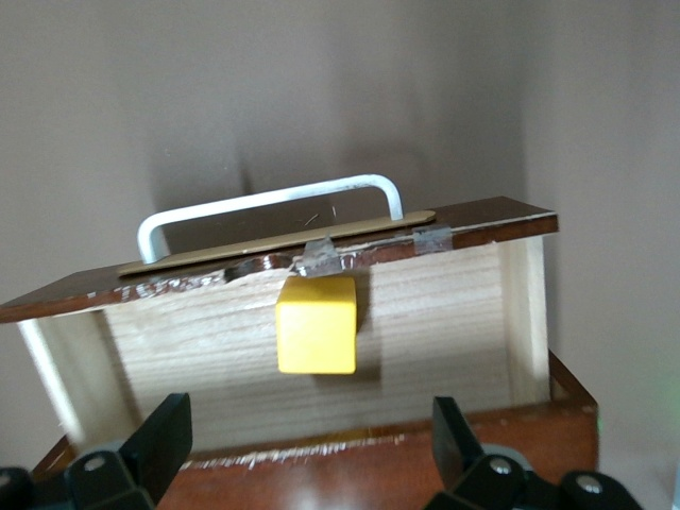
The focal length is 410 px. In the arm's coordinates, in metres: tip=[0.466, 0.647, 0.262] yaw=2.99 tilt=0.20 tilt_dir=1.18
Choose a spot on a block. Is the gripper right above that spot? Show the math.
Block: at (315, 307)
Going straight down, the gripper lands at: (329, 312)
Offset right in the picture ≈ -0.009 m
Offset up in the picture ≈ 0.003 m
Picture right, in the arm's axes = (cos(yaw), sin(yaw)) = (cos(2.99), sin(2.99)) = (-0.989, 0.151)
Picture up, in the arm's axes = (-sin(yaw), cos(yaw)) = (-0.151, -0.989)
Move = offset right × picture right + offset up × picture up = -0.009 × (-0.989, 0.151) + 0.003 × (-0.151, -0.989) = (0.008, -0.004) m
New position = tip + move = (0.466, 0.647) + (0.008, -0.004) = (0.474, 0.643) m
Length of the move = √(0.008² + (-0.004)²) = 0.009 m
Lined up (within 0.02 m)? 0.009 < 0.02, so yes
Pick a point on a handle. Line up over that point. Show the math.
Handle: at (150, 243)
Going straight down, the gripper lands at: (329, 312)
Offset right in the picture ≈ -0.113 m
Offset up in the picture ≈ 0.037 m
Picture right, in the arm's axes = (cos(yaw), sin(yaw)) = (cos(2.99), sin(2.99)) = (-0.989, 0.151)
Picture up, in the arm's axes = (-sin(yaw), cos(yaw)) = (-0.151, -0.989)
Move = offset right × picture right + offset up × picture up = -0.113 × (-0.989, 0.151) + 0.037 × (-0.151, -0.989) = (0.106, -0.054) m
New position = tip + move = (0.466, 0.647) + (0.106, -0.054) = (0.572, 0.593) m
Length of the move = √(0.106² + (-0.054)²) = 0.119 m
Lined up before the move (within 0.02 m)? 0.119 ≥ 0.02, so no
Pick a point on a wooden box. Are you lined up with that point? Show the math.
Wooden box: at (452, 292)
Going straight down, the gripper lands at: (329, 312)
Offset right in the picture ≈ 0.084 m
Offset up in the picture ≈ -0.008 m (as if seen from straight overhead; perspective puts the point's pixel above the landing spot)
Picture right, in the arm's axes = (cos(yaw), sin(yaw)) = (cos(2.99), sin(2.99)) = (-0.989, 0.151)
Picture up, in the arm's axes = (-sin(yaw), cos(yaw)) = (-0.151, -0.989)
Move = offset right × picture right + offset up × picture up = 0.084 × (-0.989, 0.151) + (-0.008) × (-0.151, -0.989) = (-0.082, 0.021) m
New position = tip + move = (0.466, 0.647) + (-0.082, 0.021) = (0.384, 0.668) m
Length of the move = √((-0.082)² + 0.021²) = 0.085 m
Lined up (within 0.02 m)? 0.085 ≥ 0.02, so no
